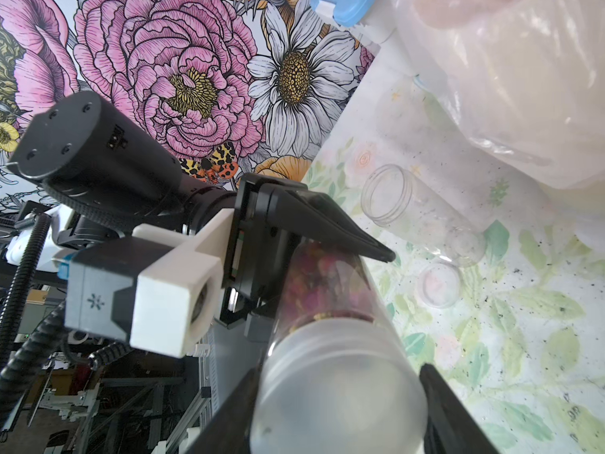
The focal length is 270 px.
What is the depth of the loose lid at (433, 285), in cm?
36.8
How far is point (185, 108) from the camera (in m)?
0.566
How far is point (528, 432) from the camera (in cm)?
25.9
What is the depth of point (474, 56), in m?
0.112
